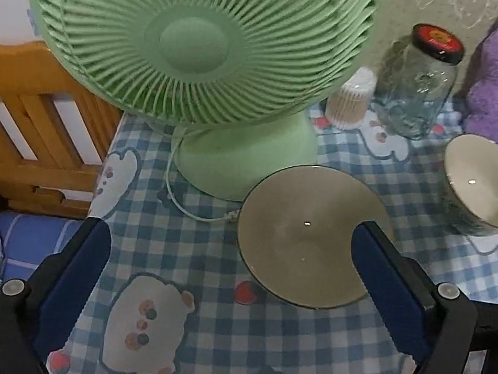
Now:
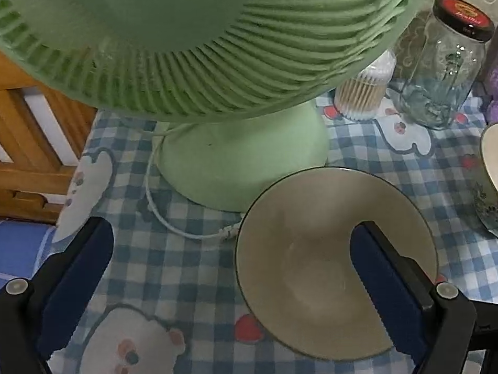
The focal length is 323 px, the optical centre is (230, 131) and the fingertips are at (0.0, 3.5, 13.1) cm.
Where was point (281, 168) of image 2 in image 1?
[276, 167]
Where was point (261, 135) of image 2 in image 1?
[260, 140]
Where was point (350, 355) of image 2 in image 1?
[329, 316]
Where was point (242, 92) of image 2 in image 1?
[243, 108]
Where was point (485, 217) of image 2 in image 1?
[448, 214]
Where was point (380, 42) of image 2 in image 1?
[344, 73]
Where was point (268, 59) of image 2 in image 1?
[261, 88]
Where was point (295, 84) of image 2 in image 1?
[279, 104]
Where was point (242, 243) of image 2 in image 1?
[241, 226]
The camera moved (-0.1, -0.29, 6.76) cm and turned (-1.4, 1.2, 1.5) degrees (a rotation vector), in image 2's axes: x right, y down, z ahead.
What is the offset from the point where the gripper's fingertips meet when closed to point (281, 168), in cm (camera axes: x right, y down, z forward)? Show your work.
In image 1: (276, 167)
Lens distortion: small
Corrected for the turn = (276, 167) rotated by (1.4, -1.2, -1.5) degrees = (270, 158)
Shift in x = 270 − 281 = -11 px
Pixels from centre = 270 − 230 = 40 px
Depth = (focal length × move right − pixels from centre × move ahead) / shift = (323 × (-0.1) − 40 × 6.76) / (-11) = (-32.3 − 270.4) / (-11) = -302.7 / (-11) = 27.5 cm
Right of the camera = (x − centre x) × depth / focal length = (281 − 230) × 27.5 / 323 = 4.3 cm
Down from the camera = (y − centre y) × depth / focal length = (168 − 131) × 27.5 / 323 = 3.2 cm
From the fingertips = (right, down, depth) − fingertips = (4.3, 3.2, 27.5) − (0.0, 3.5, 13.1) = (4.3, -0.3, 14.4) cm
Between the fingers? no
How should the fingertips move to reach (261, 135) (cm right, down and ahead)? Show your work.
In image 1: (260, 140)
Lens distortion: small
Corrected for the turn = (260, 140) rotated by (1.4, -1.2, -1.5) degrees = (253, 131)
Shift in x = 253 − 261 = -8 px, too small to triangulate
Depth by eye ≈ 29.6 cm
Right of the camera = (x − centre x) × depth / focal length = (261 − 230) × 29.6 / 323 = 2.8 cm
Down from the camera = (y − centre y) × depth / focal length = (135 − 131) × 29.6 / 323 = 0.4 cm
From the fingertips = (right, down, depth) − fingertips = (2.8, 0.4, 29.6) − (0.0, 3.5, 13.1) = (2.8, -3.1, 16.5) cm
Between the fingers? no
